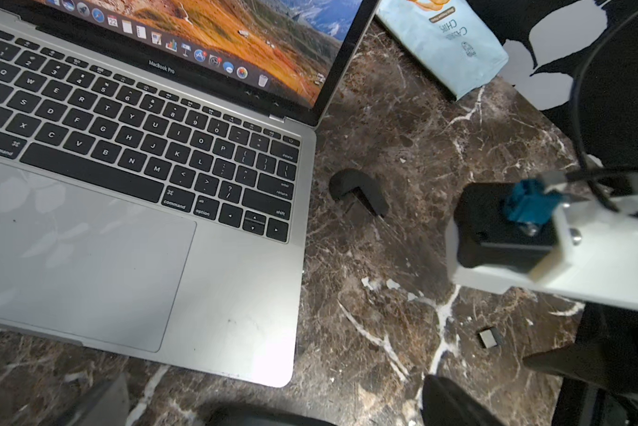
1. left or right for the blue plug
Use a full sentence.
To center on the blue plug, the arm must translate right.
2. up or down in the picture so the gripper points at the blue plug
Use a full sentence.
In the camera picture, the vertical way to aim at the blue plug is up.
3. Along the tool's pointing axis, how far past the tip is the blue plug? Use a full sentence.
To be level with the blue plug, the gripper must still advance 41 millimetres.
